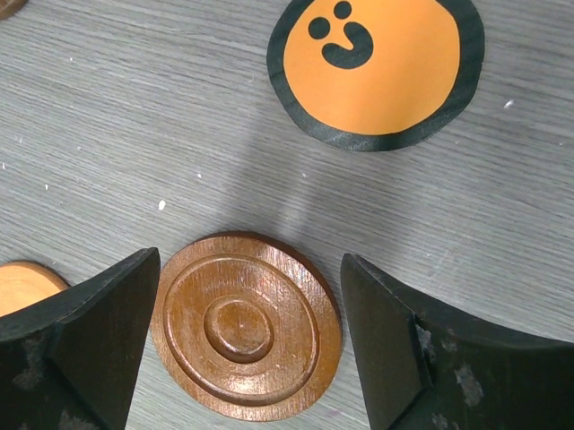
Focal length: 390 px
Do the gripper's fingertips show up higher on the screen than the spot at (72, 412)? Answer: Yes.
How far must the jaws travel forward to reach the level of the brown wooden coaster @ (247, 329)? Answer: 0.005 m.
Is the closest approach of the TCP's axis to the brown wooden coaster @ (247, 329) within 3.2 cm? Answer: No.
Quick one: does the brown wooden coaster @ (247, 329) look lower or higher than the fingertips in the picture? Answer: Lower.
